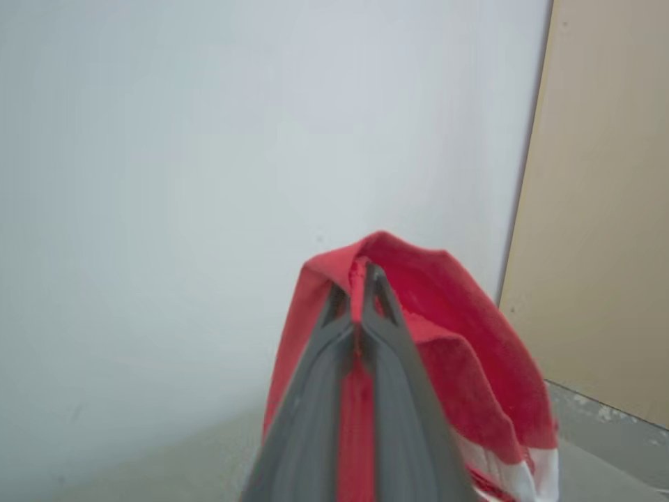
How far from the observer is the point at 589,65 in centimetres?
84.2

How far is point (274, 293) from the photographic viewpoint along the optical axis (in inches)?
24.24

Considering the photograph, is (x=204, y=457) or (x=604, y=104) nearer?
(x=204, y=457)

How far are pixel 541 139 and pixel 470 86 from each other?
0.980ft

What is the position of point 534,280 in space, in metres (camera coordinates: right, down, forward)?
(0.645, 0.094, 1.033)

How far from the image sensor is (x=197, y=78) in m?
0.468

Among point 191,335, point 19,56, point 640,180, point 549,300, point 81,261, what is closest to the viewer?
point 19,56

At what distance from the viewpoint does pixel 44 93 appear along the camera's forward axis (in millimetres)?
374

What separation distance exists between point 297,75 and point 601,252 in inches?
36.18

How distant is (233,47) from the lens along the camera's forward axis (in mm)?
489

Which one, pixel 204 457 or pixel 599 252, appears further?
pixel 599 252

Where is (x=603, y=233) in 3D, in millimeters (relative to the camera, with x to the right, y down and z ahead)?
(748, -51, 875)

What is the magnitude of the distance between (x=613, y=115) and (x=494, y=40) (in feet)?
1.213

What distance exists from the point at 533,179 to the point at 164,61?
1005mm

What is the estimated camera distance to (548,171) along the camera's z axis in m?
0.967

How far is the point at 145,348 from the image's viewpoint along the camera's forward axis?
1.606 ft

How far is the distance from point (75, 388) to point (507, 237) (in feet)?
3.873

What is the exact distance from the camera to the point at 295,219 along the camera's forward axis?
61.6 cm

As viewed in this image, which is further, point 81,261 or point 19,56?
point 81,261

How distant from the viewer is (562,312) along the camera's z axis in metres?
0.982

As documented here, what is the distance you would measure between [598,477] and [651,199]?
29.66 inches

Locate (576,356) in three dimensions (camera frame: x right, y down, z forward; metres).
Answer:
(0.753, 0.328, 0.968)

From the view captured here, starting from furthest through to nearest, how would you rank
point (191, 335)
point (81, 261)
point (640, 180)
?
1. point (640, 180)
2. point (191, 335)
3. point (81, 261)
